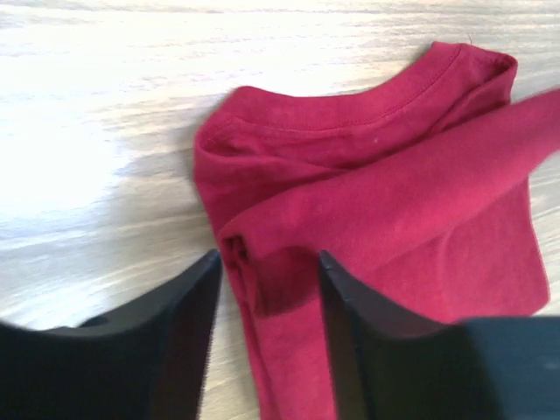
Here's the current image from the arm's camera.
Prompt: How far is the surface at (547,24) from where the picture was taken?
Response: Looks like 26.2 cm.

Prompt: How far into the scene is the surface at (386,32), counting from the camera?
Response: The depth is 21.4 cm.

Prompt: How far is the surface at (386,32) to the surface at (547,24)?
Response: It comes to 15.1 cm.

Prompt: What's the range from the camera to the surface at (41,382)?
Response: That's 4.4 cm.

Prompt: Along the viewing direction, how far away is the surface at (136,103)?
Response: Depth: 17.1 cm.

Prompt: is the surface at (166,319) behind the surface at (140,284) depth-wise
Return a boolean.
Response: False

